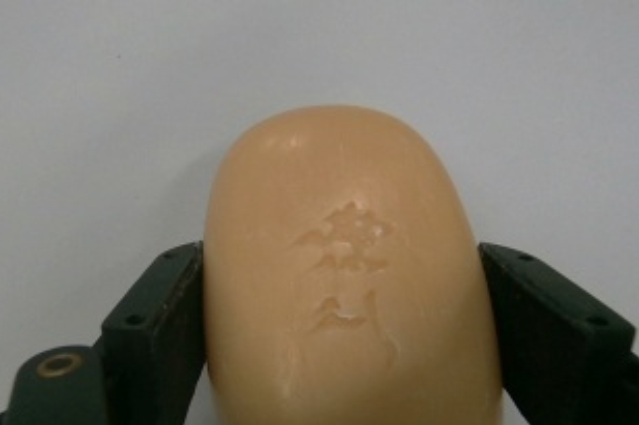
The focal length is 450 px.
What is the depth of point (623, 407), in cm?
6.6
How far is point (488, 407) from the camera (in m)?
0.080
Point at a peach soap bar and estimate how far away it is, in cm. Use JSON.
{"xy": [351, 336], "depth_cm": 7.5}
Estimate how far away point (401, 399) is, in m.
0.073
